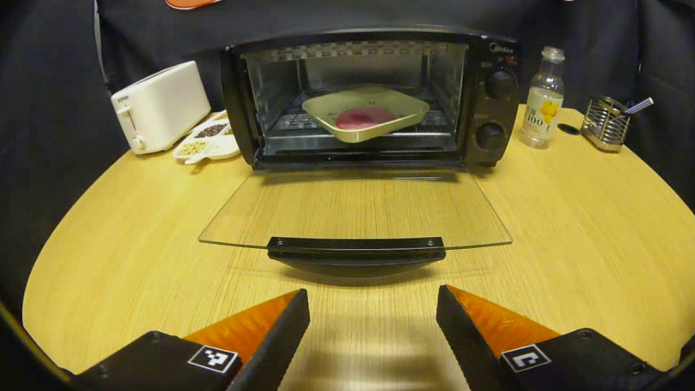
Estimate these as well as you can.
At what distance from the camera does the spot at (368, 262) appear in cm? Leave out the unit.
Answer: 19.4
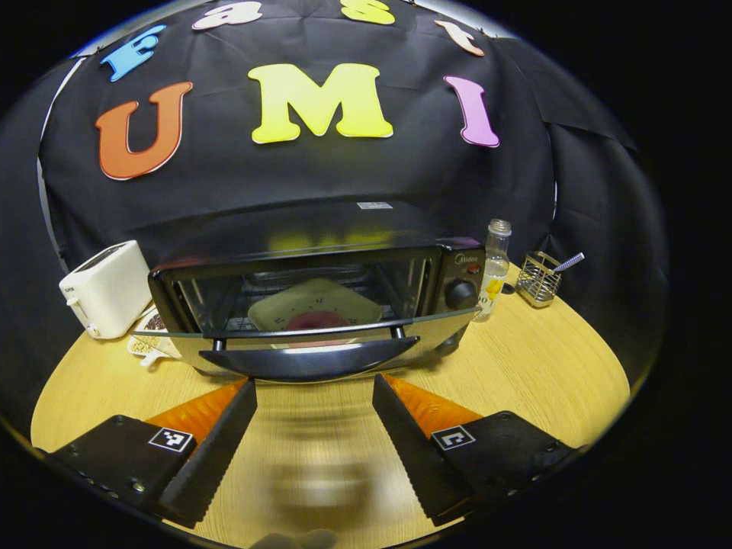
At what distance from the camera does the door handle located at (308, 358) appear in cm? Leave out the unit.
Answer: 12.8
